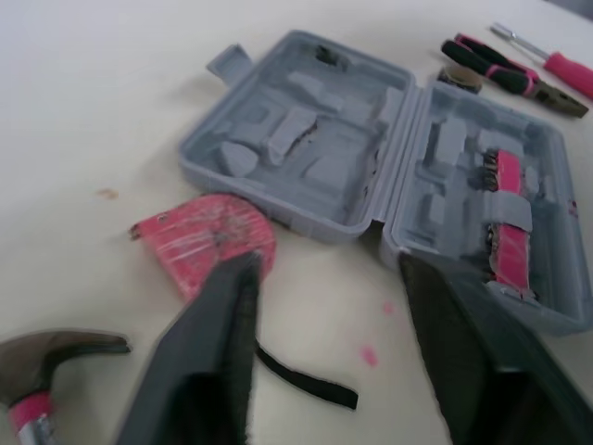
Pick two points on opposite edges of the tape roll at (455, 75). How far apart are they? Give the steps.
Actual size ≈ 4.0 cm
Endpoints: (441, 70), (481, 84)
Apparent size = √((481 − 441)² + (84 − 70)²) = 42 px
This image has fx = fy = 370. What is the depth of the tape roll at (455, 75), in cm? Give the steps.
Depth = focal length × actual size / apparent size = 370 × 4.0 / 42 = 35.2 cm
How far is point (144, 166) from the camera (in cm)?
21.9
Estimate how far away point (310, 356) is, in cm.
16.9
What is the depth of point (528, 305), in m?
0.188
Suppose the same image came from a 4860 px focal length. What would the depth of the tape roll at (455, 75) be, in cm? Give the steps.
Depth = focal length × actual size / apparent size = 4860 × 4.0 / 42 = 462.9 cm
